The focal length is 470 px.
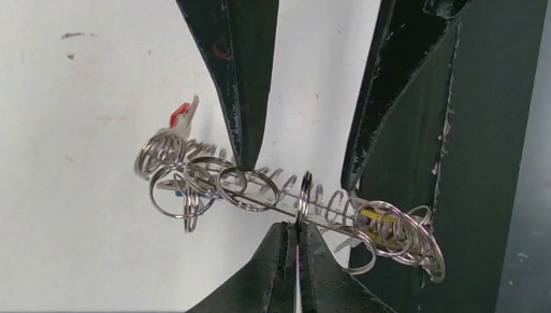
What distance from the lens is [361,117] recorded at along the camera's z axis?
5.05 inches

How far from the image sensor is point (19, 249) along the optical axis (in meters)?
0.376

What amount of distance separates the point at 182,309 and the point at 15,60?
23.1 centimetres

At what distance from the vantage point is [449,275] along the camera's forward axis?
369 mm

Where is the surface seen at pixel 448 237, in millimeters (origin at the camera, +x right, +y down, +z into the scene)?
(140, 65, 368)

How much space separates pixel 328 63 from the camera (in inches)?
14.27

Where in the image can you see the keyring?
(305,199)

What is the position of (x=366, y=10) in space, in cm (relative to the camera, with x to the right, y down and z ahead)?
(7.1, -11.2, 35.9)

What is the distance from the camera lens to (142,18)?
1.193 ft

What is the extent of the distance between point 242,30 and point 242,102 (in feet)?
0.070

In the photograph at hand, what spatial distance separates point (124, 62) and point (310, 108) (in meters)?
0.147

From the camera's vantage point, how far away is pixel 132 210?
0.372 metres

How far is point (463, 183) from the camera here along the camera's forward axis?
0.365 m

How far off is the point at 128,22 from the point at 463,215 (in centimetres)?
30.2

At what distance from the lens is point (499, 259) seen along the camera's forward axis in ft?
1.208
